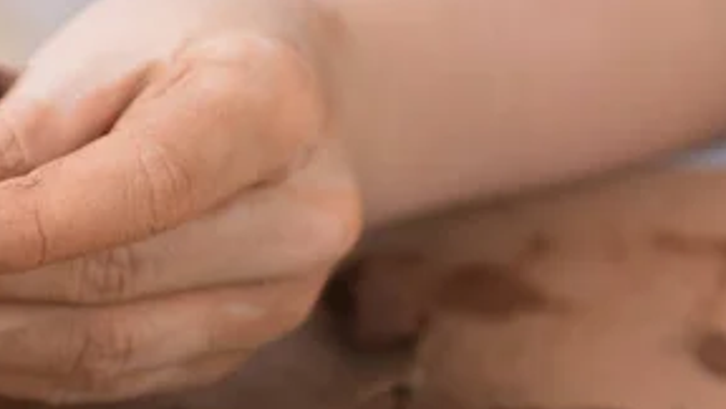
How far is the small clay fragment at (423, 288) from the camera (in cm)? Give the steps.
Endpoints: (337, 334), (527, 279)
Physical size ~ 4.2 cm
Apparent size = sqrt((527 - 337)**2 + (334 - 279)**2) = 198 px
Focal length ~ 3260 px
Distance = focal length * physical size / apparent size = 3260 * 4.2 / 198 = 69.2 cm
